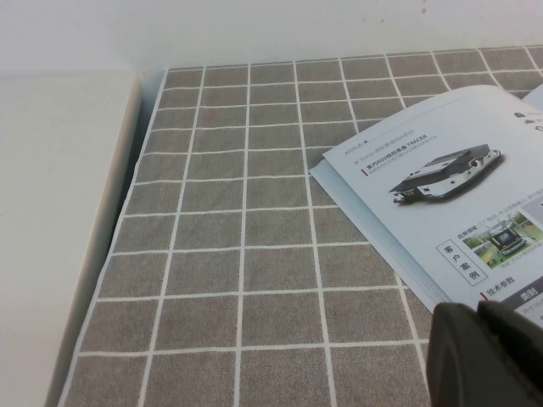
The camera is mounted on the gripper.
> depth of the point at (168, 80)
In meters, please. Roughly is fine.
0.56 m
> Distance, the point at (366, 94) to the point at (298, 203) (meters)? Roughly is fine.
0.19 m
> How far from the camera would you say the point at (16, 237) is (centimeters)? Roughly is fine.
37 cm
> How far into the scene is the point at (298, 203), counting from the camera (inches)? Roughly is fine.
15 in
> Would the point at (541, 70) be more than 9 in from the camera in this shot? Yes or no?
Yes
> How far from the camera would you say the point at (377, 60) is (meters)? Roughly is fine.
0.57 m
